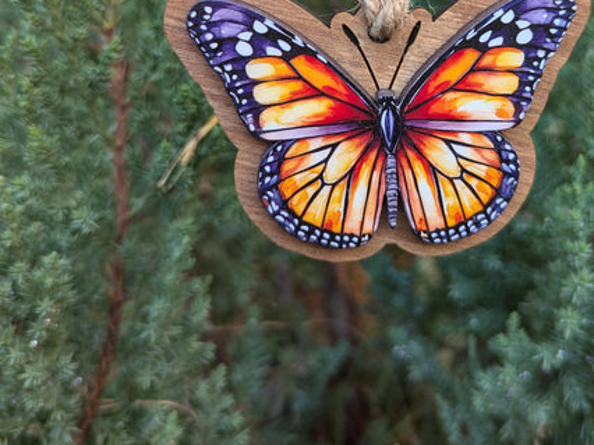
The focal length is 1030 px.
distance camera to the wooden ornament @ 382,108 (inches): 7.2
